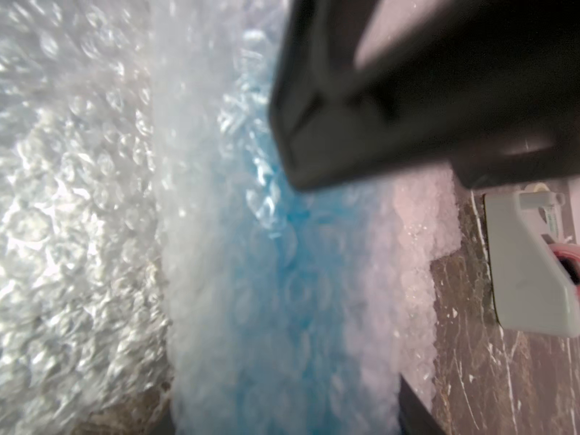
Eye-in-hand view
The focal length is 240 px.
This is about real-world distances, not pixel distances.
The distance separating pixel (436,322) and pixel (47,236) is roughly 22 cm.
Measured from the camera, pixel (12,50) is 8 cm away.
The distance between the lens and pixel (83,271) is 8 cm.
